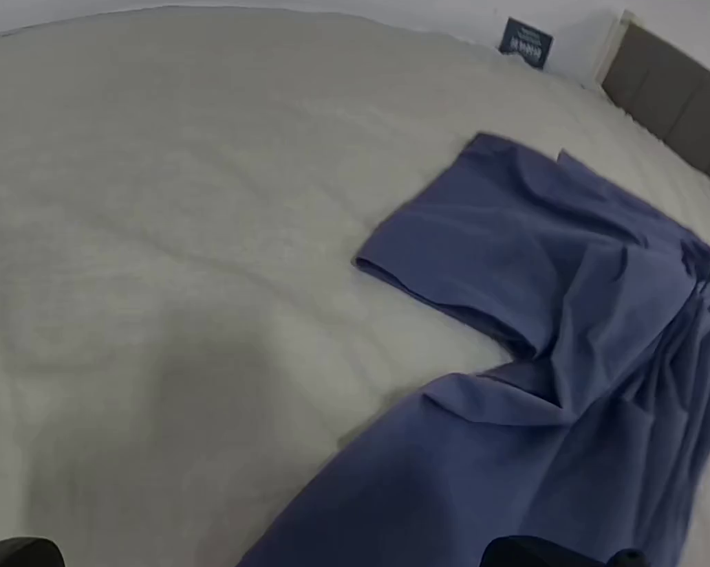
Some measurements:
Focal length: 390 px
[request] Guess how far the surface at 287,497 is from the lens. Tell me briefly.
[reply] The surface at 287,497 lies at roughly 117 millimetres from the camera.
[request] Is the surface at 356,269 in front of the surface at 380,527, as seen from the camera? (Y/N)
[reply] N
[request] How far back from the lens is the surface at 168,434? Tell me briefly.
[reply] The range from the camera to the surface at 168,434 is 120 millimetres.
